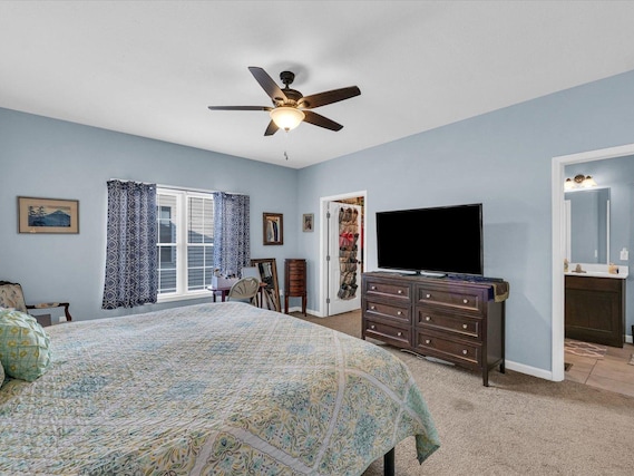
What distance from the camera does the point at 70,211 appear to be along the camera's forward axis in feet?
12.2

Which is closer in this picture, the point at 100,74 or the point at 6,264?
the point at 100,74

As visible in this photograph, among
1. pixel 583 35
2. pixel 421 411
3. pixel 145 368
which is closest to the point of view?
pixel 145 368

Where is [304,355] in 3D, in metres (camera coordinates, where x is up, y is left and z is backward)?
(-0.64, 0.07, -1.72)

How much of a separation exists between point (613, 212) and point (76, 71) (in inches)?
252

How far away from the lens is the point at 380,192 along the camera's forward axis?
4.71m

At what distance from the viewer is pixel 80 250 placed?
12.4 feet

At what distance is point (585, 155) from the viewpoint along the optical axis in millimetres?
2992

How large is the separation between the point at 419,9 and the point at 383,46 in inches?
15.3

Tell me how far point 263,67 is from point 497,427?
3.32 metres

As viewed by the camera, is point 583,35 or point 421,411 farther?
point 583,35

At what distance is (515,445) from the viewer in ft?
7.16

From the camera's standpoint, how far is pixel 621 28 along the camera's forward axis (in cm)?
222

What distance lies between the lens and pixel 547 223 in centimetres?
319

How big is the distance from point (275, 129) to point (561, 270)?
3061 mm

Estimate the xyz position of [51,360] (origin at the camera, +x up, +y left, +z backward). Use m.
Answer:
(-0.63, 1.36, -1.55)

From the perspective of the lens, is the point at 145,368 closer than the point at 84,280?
Yes

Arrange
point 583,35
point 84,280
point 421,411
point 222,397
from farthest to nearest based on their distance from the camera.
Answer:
1. point 84,280
2. point 583,35
3. point 421,411
4. point 222,397

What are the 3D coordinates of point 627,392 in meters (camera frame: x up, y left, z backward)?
(-1.38, -2.76, -2.94)

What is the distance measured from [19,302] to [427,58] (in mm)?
4503

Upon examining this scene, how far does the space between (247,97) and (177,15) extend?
1.14 m

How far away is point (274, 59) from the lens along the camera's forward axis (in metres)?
2.46

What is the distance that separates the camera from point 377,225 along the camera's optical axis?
426cm
